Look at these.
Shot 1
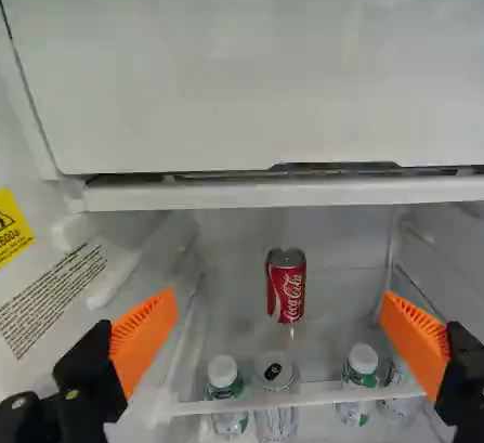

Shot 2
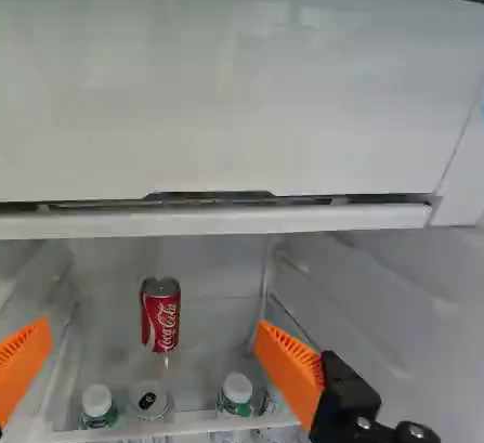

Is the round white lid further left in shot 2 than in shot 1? Yes.
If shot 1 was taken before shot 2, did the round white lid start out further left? No.
